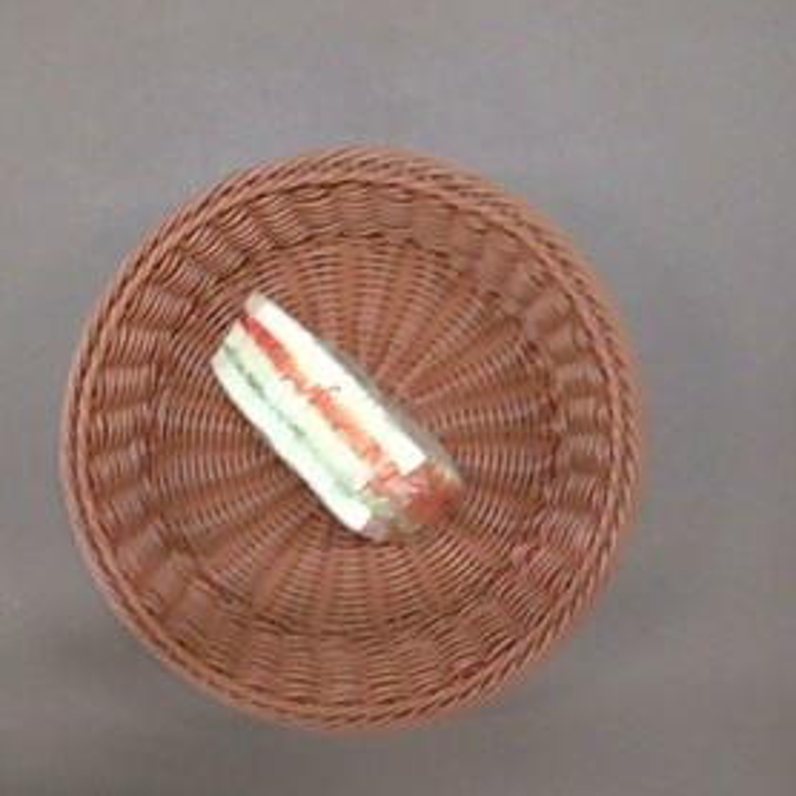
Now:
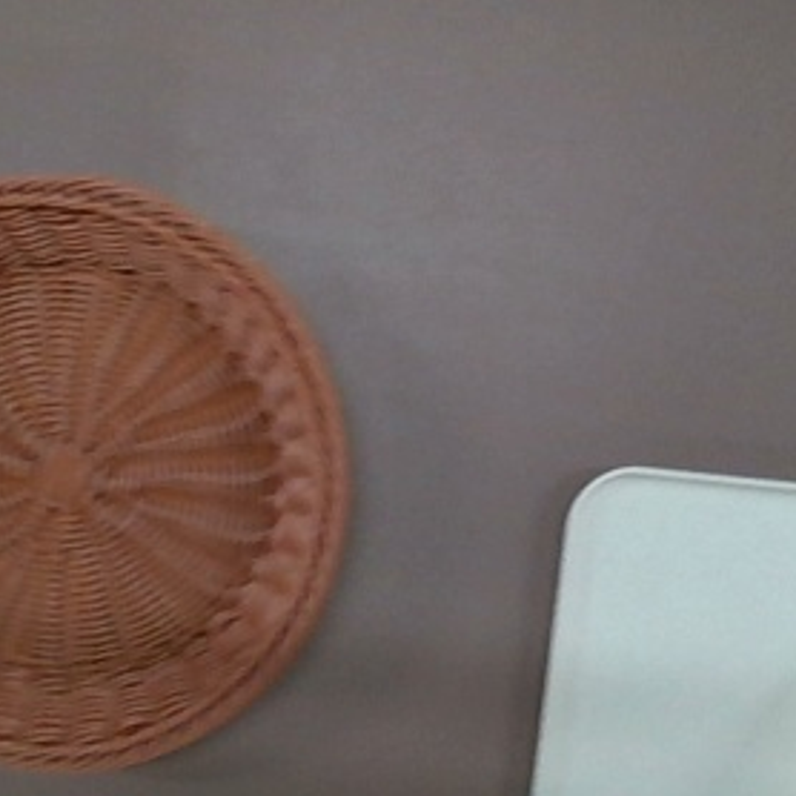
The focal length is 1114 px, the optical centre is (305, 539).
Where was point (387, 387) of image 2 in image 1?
[638, 296]
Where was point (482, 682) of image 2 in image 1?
[776, 562]
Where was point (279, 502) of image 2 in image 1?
[559, 427]
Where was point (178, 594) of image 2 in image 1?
[476, 535]
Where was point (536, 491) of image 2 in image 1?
out of view
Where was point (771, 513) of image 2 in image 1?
out of view
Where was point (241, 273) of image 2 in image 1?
[506, 211]
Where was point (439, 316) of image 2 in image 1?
[676, 216]
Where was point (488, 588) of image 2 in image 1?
[767, 470]
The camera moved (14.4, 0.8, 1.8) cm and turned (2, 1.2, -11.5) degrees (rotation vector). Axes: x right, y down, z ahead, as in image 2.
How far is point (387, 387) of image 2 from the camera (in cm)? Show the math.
Match in image 1: (638, 296)
Lens distortion: small
Corrected for the turn = (638, 296) rotated by (-2, -1.2, 11.5) degrees = (648, 405)
Disparity in x = 648 - 387 = 261 px
Pixels from centre = 648 - 305 = 343 px
Depth = (focal length · move right - pixels from centre · move ahead) / disparity = (1114 · 14.4 - 343 · 1.8) / 261 = (16041.6 - 617.4) / 261 = 15424.2 / 261 = 59.1 cm
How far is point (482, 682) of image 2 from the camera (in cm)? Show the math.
Match in image 1: (776, 562)
Lens distortion: small
Corrected for the turn = (776, 562) rotated by (-2, -1.2, 11.5) degrees = (732, 691)
Disparity in x = 732 - 482 = 250 px
Pixels from centre = 732 - 305 = 427 px
Depth = (focal length · move right - pixels from centre · move ahead) / disparity = (1114 · 14.4 - 427 · 1.8) / 250 = (16041.6 - 768.6) / 250 = 15273 / 250 = 61.1 cm
